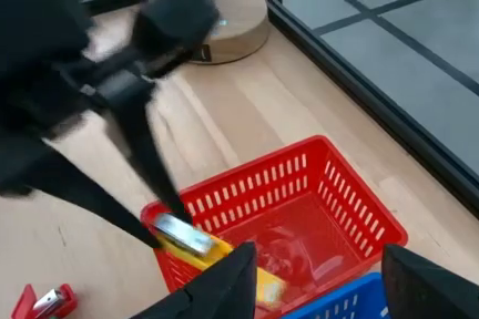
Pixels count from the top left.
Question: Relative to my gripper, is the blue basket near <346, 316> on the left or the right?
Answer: right

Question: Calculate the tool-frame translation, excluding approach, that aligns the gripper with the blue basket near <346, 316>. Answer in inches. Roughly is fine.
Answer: right 1 in; down 4 in

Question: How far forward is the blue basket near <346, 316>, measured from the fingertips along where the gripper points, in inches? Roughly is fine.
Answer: approximately 4 in

